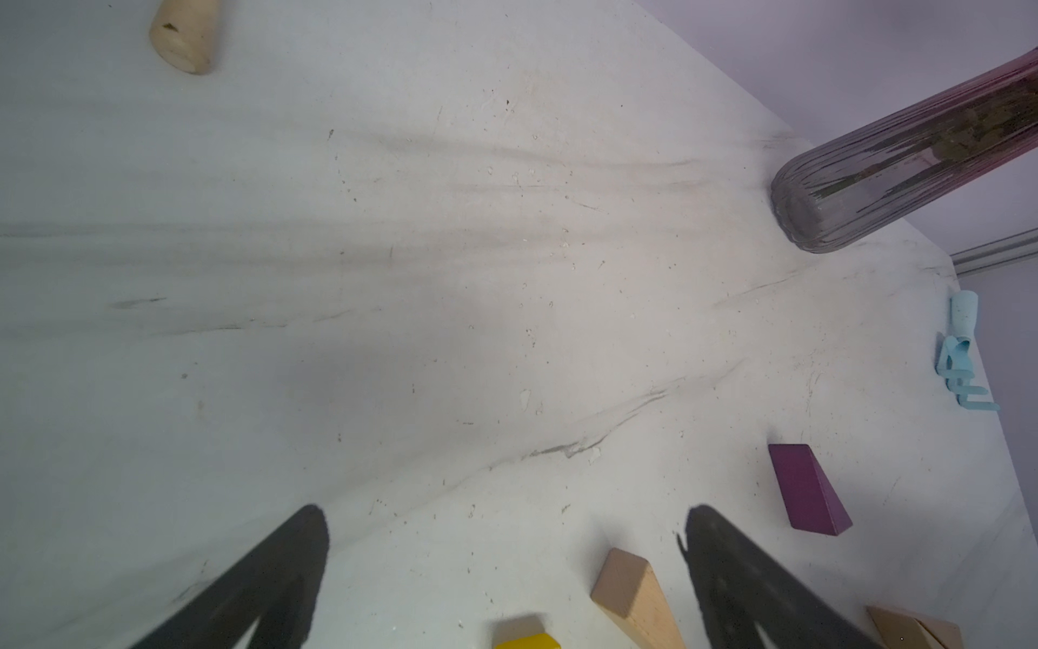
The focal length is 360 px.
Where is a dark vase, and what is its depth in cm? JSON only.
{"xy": [863, 179], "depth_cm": 34.7}
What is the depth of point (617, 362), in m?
0.24
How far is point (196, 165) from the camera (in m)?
0.17
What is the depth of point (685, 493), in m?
0.24
